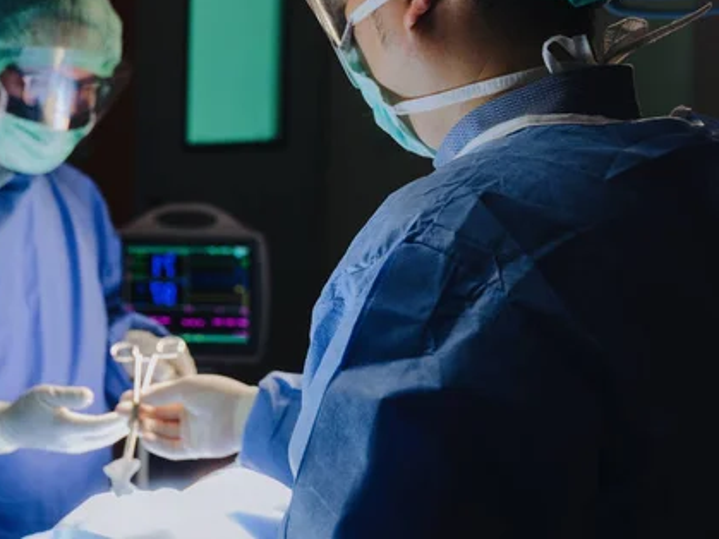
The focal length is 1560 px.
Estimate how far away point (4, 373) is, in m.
1.988
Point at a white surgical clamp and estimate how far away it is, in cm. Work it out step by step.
Location: (138, 387)
Edges: (117, 493), (158, 340)
Size in the image = √((158 - 117)² + (493 - 340)²) = 158 px
True size ≈ 18.6 cm
Depth = focal length × true size / size in the image = 1560 × 18.6 / 158 = 183.6 cm
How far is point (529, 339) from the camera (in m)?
1.211
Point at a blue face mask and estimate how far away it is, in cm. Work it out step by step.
Location: (374, 90)
Edges: (357, 7), (435, 155)
Size in the image = √((435 - 357)² + (155 - 7)²) = 167 px
True size ≈ 16.3 cm
Depth = focal length × true size / size in the image = 1560 × 16.3 / 167 = 152.3 cm
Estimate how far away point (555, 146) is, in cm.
129.8
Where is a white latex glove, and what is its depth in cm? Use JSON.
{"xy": [23, 424], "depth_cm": 182.5}
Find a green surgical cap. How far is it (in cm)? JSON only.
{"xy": [30, 23], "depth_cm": 200.6}
